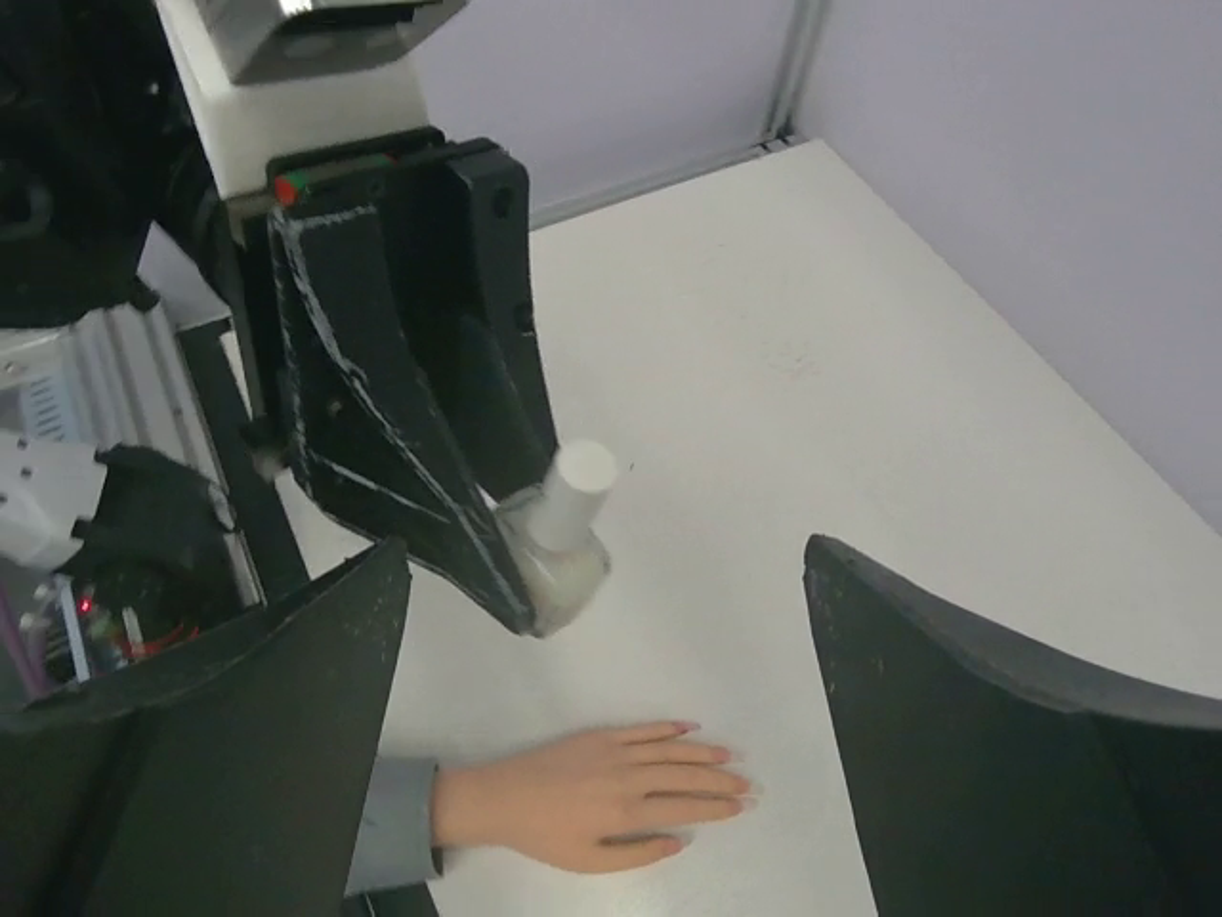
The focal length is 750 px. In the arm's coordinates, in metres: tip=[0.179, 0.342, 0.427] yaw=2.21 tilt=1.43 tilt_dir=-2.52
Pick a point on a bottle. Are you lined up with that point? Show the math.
Bottle: pixel (556, 554)
Spot straight below the gripper: (561, 805)
Error right in the image ≈ -0.009 m
Error up in the image ≈ 0.021 m
Image right, in the arm's axes = (cos(yaw), sin(yaw)) = (cos(2.21), sin(2.21)) = (-0.597, 0.803)
Image up, in the arm's axes = (-sin(yaw), cos(yaw)) = (-0.803, -0.597)
Move = error right * image right + error up * image up = -0.009 * (-0.597, 0.803) + 0.021 * (-0.803, -0.597) = (-0.011, -0.020) m
Goal = tip + move = (0.179, 0.342) + (-0.011, -0.020) = (0.168, 0.322) m
Distance to move = sqrt((-0.011)^2 + (-0.020)^2) = 0.023 m
Lined up (within 0.02 m)? 0.023 >= 0.02, so no
